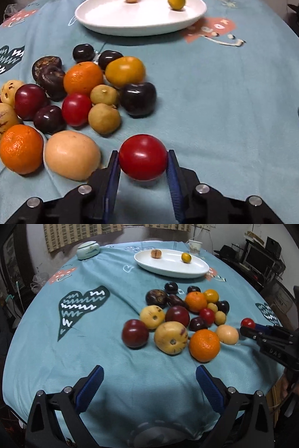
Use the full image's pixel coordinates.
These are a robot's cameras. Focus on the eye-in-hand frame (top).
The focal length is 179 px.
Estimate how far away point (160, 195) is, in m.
0.12
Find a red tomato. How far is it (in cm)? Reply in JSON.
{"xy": [142, 160], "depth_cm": 10.1}
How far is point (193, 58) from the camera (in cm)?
22.5
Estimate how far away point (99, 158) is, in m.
0.13
